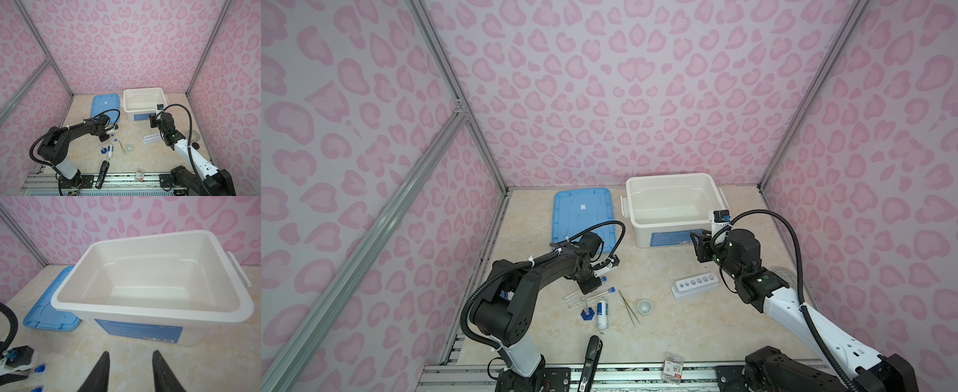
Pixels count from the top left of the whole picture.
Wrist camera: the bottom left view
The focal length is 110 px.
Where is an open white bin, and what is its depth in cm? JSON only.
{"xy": [152, 313], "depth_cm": 15.6}
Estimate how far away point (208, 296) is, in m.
0.224
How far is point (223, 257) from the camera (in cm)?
19.6
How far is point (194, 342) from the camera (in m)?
0.247
